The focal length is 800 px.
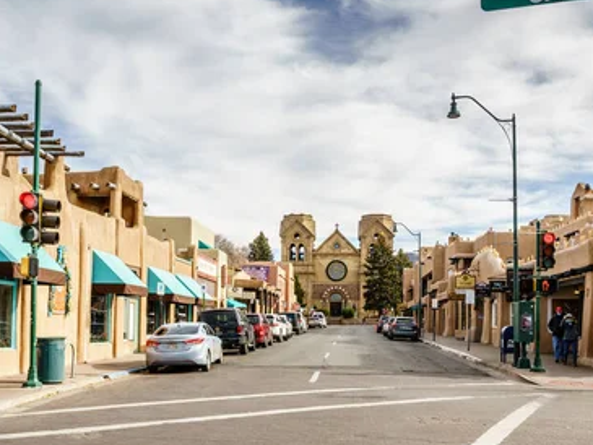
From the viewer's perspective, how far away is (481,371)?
25229mm

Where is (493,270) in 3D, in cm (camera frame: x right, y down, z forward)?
(1004, 247, 4141)

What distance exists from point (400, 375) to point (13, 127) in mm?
12364

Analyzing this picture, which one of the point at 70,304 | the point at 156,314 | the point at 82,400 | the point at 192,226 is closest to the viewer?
the point at 82,400

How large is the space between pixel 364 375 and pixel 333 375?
2.70ft

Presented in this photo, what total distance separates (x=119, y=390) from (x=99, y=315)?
374 inches

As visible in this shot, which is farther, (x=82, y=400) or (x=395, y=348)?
(x=395, y=348)

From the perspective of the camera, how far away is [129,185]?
101 feet

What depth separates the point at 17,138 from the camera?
68.4ft

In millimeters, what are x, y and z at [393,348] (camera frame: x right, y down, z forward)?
(4791, 6214, 39474)

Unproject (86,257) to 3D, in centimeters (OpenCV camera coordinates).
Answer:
(-638, 106, 2407)

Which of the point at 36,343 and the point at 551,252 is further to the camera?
the point at 551,252

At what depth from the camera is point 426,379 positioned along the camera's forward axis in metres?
20.8

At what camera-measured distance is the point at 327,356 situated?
1197 inches

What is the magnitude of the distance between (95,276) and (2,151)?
468 centimetres

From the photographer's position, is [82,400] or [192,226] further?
[192,226]

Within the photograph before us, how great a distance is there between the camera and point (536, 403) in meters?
15.6

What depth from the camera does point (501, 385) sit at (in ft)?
65.0

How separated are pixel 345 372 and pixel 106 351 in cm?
879

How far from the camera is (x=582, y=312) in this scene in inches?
1154

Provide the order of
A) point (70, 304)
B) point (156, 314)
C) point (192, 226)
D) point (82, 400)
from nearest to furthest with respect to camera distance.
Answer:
point (82, 400) < point (70, 304) < point (156, 314) < point (192, 226)

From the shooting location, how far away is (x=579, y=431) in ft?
39.1

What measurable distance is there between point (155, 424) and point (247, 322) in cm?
2157
